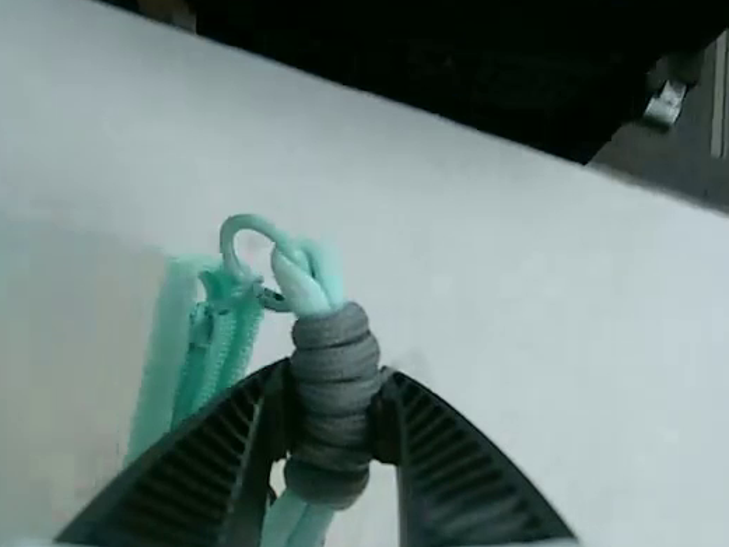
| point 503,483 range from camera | 3.8in |
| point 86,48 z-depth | 14.2in |
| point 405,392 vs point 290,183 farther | point 290,183 |
